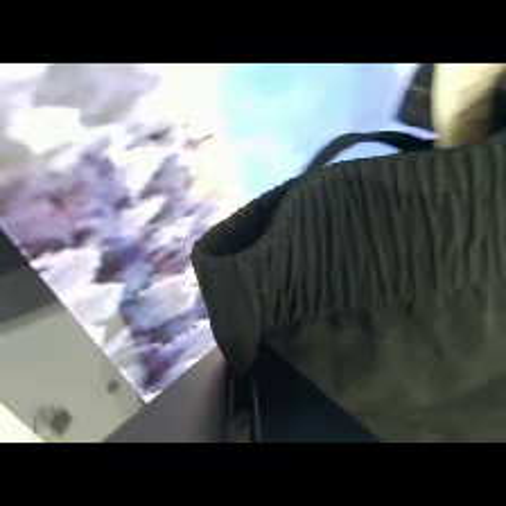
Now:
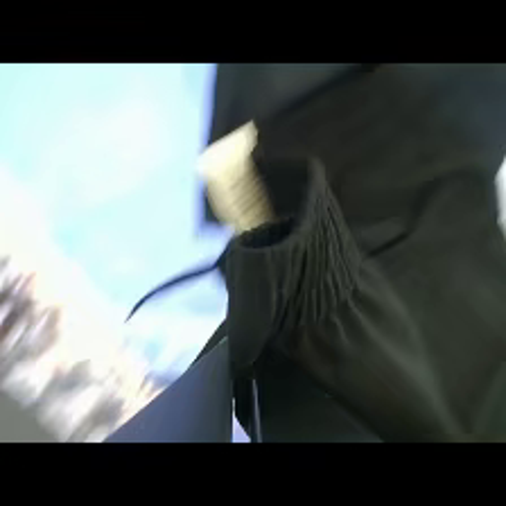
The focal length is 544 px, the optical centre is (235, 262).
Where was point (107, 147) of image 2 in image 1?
out of view
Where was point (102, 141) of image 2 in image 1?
out of view
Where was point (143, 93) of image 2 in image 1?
out of view
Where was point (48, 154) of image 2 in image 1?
out of view
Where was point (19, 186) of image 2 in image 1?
out of view
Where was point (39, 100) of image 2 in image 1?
out of view
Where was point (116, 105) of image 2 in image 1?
out of view
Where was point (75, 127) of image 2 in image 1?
out of view
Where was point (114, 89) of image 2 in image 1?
out of view
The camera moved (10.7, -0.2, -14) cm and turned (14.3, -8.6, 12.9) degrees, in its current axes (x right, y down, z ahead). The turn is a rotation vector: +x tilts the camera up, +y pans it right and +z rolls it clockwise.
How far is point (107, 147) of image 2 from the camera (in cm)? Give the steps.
Same point in image 1: out of view, so can't triangulate
Estimated depth ~ 34.0 cm
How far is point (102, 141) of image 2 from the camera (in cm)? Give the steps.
Same point in image 1: out of view, so can't triangulate
Estimated depth ~ 33.9 cm
